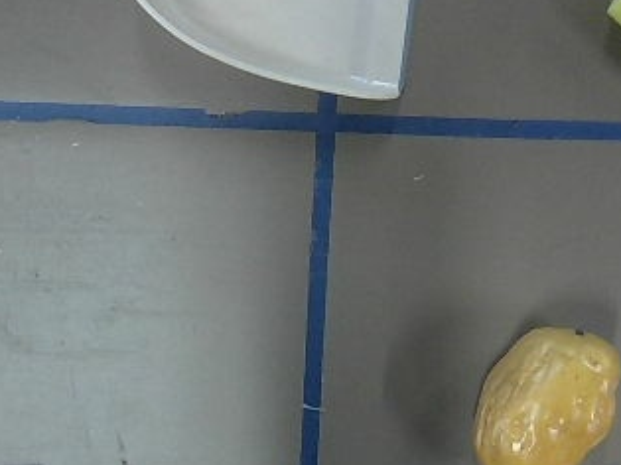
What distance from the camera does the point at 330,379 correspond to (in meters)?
0.49

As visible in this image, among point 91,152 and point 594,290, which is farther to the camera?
point 594,290

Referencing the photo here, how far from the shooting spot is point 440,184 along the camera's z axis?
1.622 feet

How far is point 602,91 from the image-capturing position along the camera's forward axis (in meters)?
0.51

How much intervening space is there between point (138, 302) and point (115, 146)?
8.3 cm

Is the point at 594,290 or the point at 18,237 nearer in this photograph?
the point at 18,237

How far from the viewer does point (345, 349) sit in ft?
1.62

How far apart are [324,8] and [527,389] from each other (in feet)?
0.72

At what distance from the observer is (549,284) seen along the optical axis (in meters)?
0.50

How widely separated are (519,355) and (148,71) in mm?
244

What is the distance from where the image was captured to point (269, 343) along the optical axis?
0.49 m

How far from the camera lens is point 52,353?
475mm

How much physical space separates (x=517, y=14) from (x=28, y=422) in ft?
1.11

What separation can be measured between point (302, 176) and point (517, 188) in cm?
11.6

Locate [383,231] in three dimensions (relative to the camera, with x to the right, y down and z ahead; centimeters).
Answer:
(3.9, 0.0, 49.2)

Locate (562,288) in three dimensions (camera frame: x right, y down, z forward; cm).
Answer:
(13.7, 3.1, 50.5)

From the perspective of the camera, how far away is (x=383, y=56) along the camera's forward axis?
483mm

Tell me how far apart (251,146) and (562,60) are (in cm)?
17.2

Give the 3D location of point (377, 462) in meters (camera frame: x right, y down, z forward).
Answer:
(0.037, 0.126, 0.497)

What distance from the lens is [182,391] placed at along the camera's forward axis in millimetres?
483
